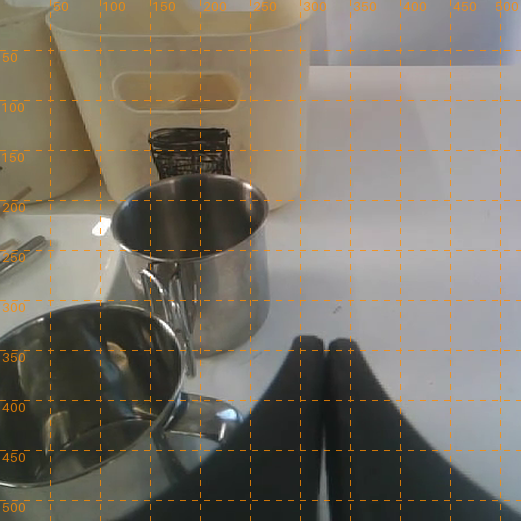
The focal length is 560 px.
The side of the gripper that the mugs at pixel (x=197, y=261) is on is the left.
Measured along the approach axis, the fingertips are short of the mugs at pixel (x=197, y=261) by 178 mm.
